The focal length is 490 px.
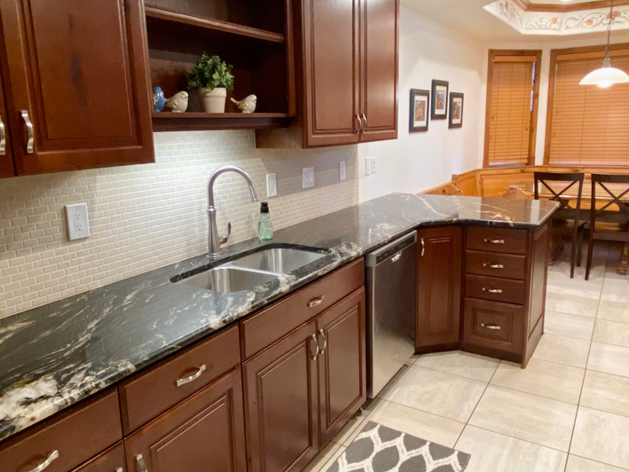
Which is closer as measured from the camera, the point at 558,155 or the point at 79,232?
the point at 79,232

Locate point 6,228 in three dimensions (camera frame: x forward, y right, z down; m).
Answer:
(1.48, -0.93, -0.02)

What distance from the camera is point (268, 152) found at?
246 cm

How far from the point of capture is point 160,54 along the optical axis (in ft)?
6.10

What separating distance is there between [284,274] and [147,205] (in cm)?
61

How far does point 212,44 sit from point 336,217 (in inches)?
48.6

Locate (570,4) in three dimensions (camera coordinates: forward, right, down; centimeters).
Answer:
(492, 260, -235)

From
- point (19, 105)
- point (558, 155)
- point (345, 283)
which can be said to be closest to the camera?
point (19, 105)

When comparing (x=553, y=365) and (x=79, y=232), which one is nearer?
(x=79, y=232)

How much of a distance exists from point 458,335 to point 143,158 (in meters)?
2.26

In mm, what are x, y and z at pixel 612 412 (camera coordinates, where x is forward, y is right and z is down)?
(2423, 1483, 876)

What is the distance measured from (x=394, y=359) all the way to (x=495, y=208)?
119cm

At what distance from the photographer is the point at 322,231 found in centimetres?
255

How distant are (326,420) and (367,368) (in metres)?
0.40

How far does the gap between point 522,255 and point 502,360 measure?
2.25 feet

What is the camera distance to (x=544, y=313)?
3286 millimetres

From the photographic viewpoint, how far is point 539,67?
565 centimetres

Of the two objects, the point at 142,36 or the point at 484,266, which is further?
the point at 484,266

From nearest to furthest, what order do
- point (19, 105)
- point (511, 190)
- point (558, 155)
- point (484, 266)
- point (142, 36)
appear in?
point (19, 105)
point (142, 36)
point (484, 266)
point (511, 190)
point (558, 155)

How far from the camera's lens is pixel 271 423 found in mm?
1730

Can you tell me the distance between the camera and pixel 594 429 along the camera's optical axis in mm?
2295

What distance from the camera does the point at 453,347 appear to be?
307cm

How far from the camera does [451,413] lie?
96.6 inches
